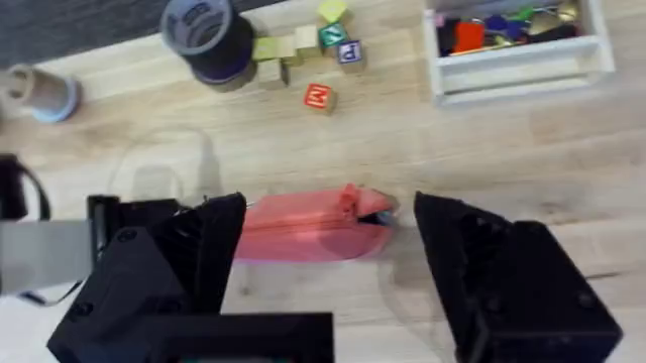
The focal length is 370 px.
### Who's closer to the camera, the surface at column 517, row 80 or the surface at column 194, row 155?
In this photo, of the surface at column 517, row 80 and the surface at column 194, row 155, the one closer to the camera is the surface at column 517, row 80.

### Who's closer to the camera, the surface at column 476, row 98 or the surface at column 223, row 146?
In this photo, of the surface at column 476, row 98 and the surface at column 223, row 146, the one closer to the camera is the surface at column 476, row 98.

### How far is the surface at column 433, row 65 from me, looking through this camera?
The surface at column 433, row 65 has a depth from the camera of 42.9 centimetres.

### Checking: how far is the surface at column 336, row 96 from my camera right now?
The distance from the camera to the surface at column 336, row 96 comes out to 49.2 centimetres.

### How far do you reckon the surface at column 517, row 80 is from the surface at column 377, row 304?
The direct distance between the surface at column 517, row 80 and the surface at column 377, row 304 works out to 31.4 centimetres.

### Length of the straight line joining the surface at column 476, row 98 and the surface at column 223, row 146?
The actual distance between the surface at column 476, row 98 and the surface at column 223, row 146 is close to 33.7 centimetres.

### Range to the surface at column 377, row 304?
The surface at column 377, row 304 lies at roughly 43.8 centimetres from the camera.

### Between the surface at column 194, row 155 and the surface at column 433, row 65, how far is it?
The direct distance between the surface at column 433, row 65 and the surface at column 194, row 155 works out to 34.2 centimetres.

